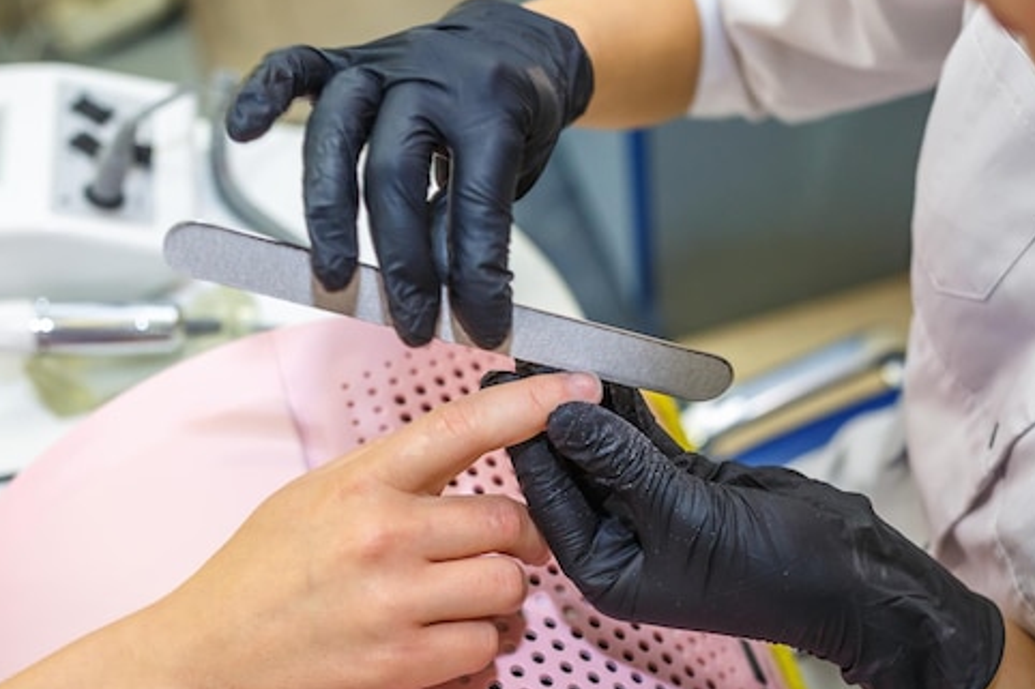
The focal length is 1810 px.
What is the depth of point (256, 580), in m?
0.536
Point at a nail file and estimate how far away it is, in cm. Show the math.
Pixel: (374, 308)
Edges: (164, 247), (731, 380)
Size in pixels = √((731 - 164)² + (380 - 247)²) = 582 px
Real size ≈ 17.6 cm
Depth = focal length · real size / size in pixels = 1810 · 17.6 / 582 = 54.7 cm
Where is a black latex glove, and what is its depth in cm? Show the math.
Pixel: (754, 561)
Edges: (514, 449), (995, 668)
Size in pixels = √((995 - 514)² + (668 - 449)²) = 529 px
Real size ≈ 15.7 cm
Depth = focal length · real size / size in pixels = 1810 · 15.7 / 529 = 53.7 cm
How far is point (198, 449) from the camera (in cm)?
60.2
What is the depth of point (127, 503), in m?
0.593
